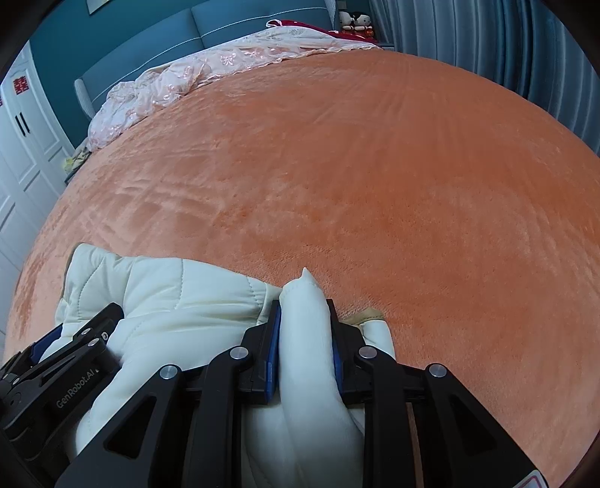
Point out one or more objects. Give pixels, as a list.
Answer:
- cream quilted jacket (180, 300)

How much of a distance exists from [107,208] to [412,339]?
1.409ft

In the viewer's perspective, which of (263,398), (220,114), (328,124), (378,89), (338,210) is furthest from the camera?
(220,114)

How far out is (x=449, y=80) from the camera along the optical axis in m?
0.354

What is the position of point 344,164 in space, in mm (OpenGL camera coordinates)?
(38, 76, -190)

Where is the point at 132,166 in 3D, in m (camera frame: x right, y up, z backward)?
(-0.336, 0.172, -0.356)

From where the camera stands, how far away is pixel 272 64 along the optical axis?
79.5 centimetres

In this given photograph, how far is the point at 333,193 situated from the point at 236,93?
52.0cm

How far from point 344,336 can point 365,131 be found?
21.9 centimetres

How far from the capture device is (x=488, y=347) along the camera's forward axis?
0.252 feet

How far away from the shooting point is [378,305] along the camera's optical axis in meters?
0.107

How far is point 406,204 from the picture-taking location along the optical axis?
5.82 inches

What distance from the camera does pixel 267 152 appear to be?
0.231 m

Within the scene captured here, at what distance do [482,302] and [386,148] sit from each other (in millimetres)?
162

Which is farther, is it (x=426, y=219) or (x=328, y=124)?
(x=328, y=124)

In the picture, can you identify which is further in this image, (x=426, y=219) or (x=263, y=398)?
(x=426, y=219)

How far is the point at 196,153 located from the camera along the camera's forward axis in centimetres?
28.5

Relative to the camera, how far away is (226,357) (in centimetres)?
7.3
